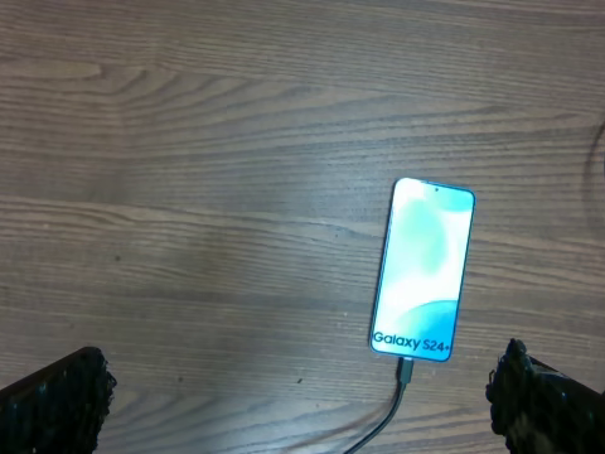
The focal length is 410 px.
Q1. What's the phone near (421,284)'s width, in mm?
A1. 75 mm.

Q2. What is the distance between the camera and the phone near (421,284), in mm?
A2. 369 mm.

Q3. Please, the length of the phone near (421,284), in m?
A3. 0.157 m.

